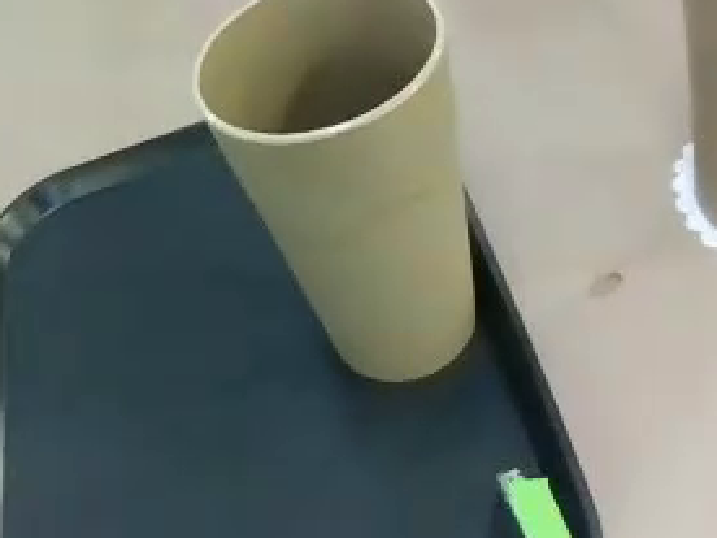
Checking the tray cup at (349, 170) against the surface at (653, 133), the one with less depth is the tray cup at (349, 170).
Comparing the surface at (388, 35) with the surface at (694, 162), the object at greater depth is the surface at (694, 162).
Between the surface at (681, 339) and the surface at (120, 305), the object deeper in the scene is the surface at (120, 305).
